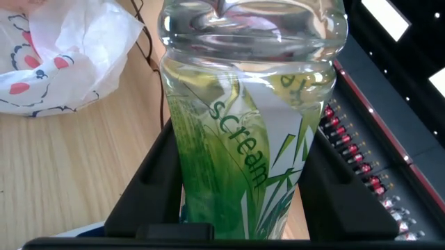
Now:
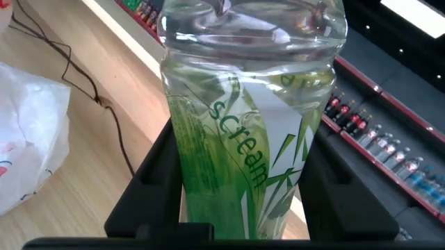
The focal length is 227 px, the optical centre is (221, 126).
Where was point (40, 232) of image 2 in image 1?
[67, 150]
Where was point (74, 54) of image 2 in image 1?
[141, 16]
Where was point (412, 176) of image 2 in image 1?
out of view
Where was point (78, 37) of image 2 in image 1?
[151, 2]
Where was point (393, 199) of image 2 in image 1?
out of view
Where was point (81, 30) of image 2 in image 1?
out of view
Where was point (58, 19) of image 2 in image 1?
out of view
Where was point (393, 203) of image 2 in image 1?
out of view
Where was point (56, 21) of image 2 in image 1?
out of view
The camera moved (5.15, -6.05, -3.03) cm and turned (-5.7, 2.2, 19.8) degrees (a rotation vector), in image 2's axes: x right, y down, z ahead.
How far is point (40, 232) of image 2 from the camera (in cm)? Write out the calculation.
In image 1: (67, 150)
Lens distortion: small
Corrected for the turn = (67, 150) rotated by (5.7, -2.2, -19.8) degrees = (71, 181)
Shift in y = 181 - 232 = -51 px
Pixels from centre = 181 - 126 = 55 px
Depth = (focal length * move down - pixels from centre * move ahead) / shift = (227 * (-6.05) - 55 * (-3.03)) / (-51) = (-1373.35 - (-166.65)) / (-51) = -1206.7 / (-51) = 23.7 cm
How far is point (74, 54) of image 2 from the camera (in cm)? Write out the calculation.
In image 1: (141, 16)
Lens distortion: small
Corrected for the turn = (141, 16) rotated by (5.7, -2.2, -19.8) degrees = (88, 23)
Shift in y = 23 - 54 = -31 px
Pixels from centre = 23 - 126 = -103 px
Depth = (focal length * move down - pixels from centre * move ahead) / shift = (227 * (-6.05) - (-103) * (-3.03)) / (-31) = (-1373.35 - 312.09) / (-31) = -1685.44 / (-31) = 54.4 cm
